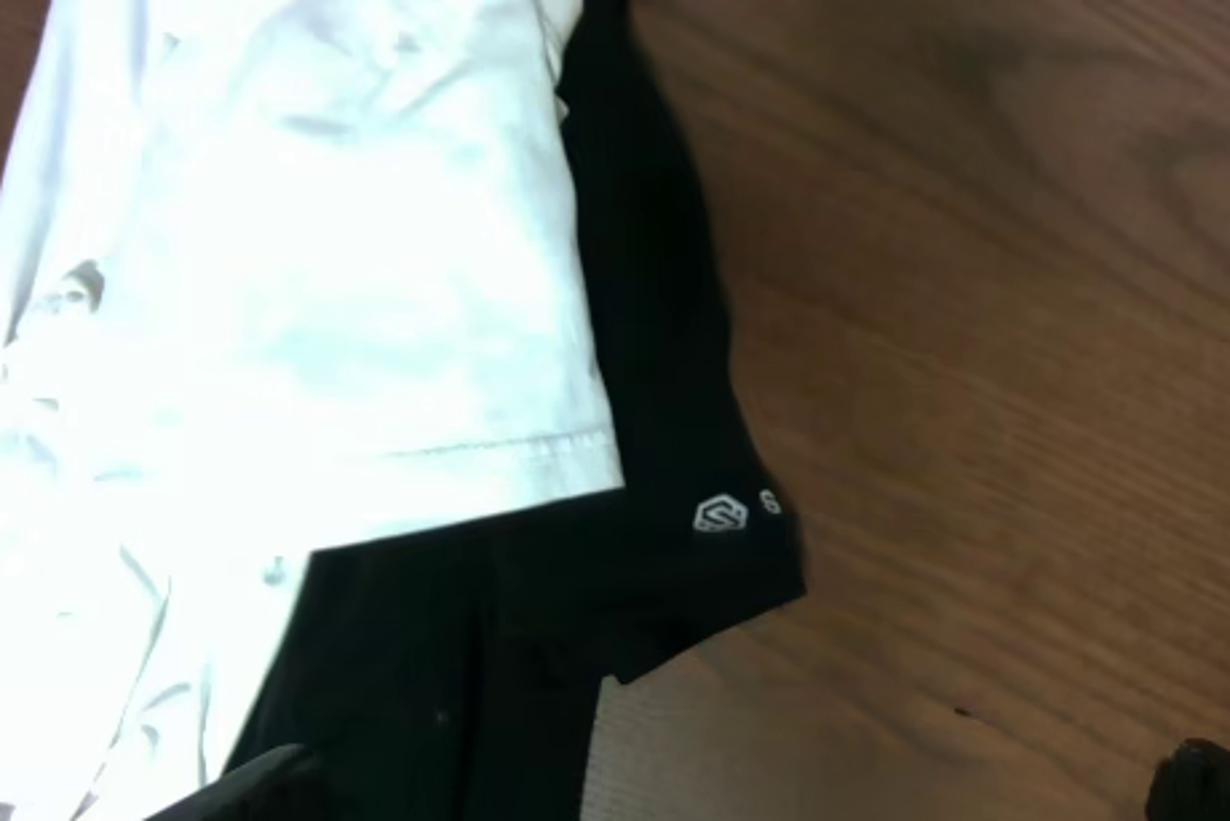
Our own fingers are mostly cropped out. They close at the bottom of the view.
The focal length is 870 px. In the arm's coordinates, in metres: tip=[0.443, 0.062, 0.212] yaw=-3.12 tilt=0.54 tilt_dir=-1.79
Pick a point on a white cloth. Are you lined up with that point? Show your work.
White cloth: at (244, 362)
Where the gripper would land: (659, 620)
Error right in the image ≈ -0.131 m
Error up in the image ≈ 0.081 m
Image right, in the arm's axes = (cos(yaw), sin(yaw)) = (cos(-3.12), sin(-3.12)) = (-1.000, -0.022)
Image up, in the arm's axes = (-sin(yaw), cos(yaw)) = (0.022, -1.000)
Move = error right · image right + error up · image up = -0.131 · (-1.000, -0.022) + 0.081 · (0.022, -1.000) = (0.133, -0.078) m
Goal = tip + move = (0.443, 0.062) + (0.133, -0.078) = (0.576, -0.016) m
Distance to move = √(0.133² + (-0.078)²) = 0.154 m
Lined up (within 0.02 m)? 0.154 ≥ 0.02, so no
